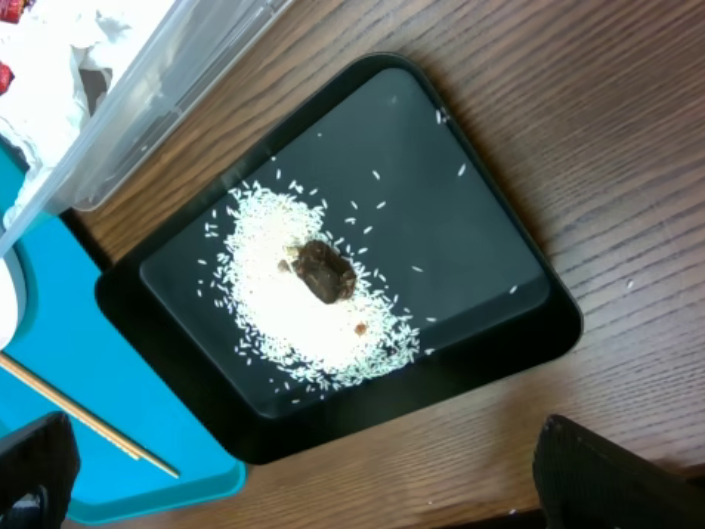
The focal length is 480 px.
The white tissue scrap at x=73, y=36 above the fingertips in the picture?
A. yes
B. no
A
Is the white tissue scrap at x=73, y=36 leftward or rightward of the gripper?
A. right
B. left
B
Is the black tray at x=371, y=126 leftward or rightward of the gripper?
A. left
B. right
B
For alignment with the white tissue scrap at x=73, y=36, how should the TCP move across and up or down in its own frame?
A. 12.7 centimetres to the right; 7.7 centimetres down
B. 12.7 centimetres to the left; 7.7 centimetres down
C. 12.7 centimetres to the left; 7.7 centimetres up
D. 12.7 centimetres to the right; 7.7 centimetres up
C
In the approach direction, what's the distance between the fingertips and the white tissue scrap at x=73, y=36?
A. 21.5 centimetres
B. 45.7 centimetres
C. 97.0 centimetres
A
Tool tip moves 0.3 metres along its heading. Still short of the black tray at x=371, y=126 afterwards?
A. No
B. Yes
A
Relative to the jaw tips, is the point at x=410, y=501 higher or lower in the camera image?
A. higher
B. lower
B
